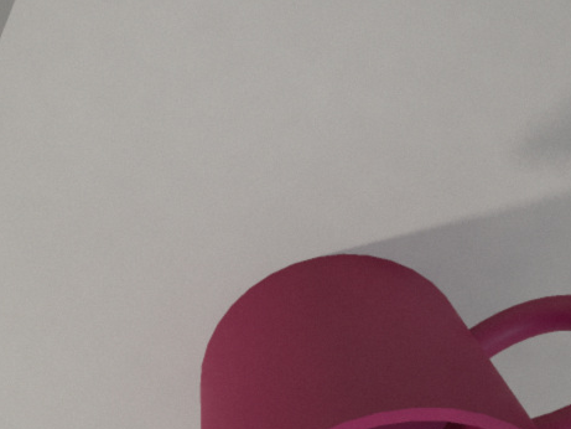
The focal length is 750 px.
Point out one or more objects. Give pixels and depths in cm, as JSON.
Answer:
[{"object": "mug", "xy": [382, 367], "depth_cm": 15.8}]

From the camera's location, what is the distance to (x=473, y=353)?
0.583 ft

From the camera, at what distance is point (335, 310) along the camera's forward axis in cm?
18.3

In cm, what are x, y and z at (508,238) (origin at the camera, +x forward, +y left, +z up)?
(21.9, -6.6, -0.7)

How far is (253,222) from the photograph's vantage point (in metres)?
0.208

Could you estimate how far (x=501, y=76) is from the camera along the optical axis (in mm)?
202

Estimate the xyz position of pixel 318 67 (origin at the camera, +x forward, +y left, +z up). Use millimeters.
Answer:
(195, -9, 38)

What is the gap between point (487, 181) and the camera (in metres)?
0.212

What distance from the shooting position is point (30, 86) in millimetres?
189

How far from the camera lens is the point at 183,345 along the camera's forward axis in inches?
8.62

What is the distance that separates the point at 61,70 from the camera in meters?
0.188
